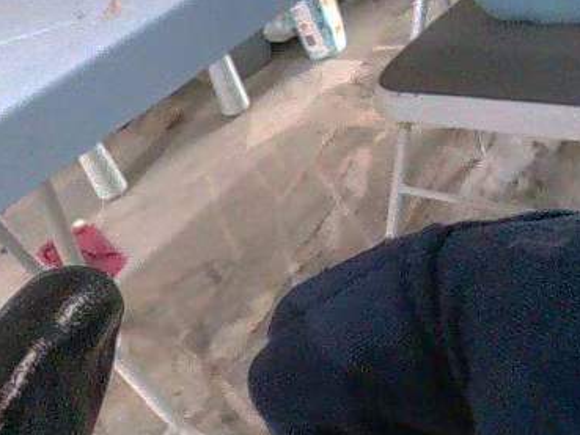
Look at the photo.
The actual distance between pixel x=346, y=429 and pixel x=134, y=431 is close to 102.2 centimeters.
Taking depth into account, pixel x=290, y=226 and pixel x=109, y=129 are 99.2 centimeters apart.
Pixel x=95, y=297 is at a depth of 8.9 centimeters.
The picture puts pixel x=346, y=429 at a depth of 10.7 centimeters.
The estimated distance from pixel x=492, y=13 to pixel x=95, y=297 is 95.9 centimeters.
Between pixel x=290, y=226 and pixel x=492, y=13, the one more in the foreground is pixel x=492, y=13.
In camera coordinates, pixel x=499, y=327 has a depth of 8.4 centimeters.
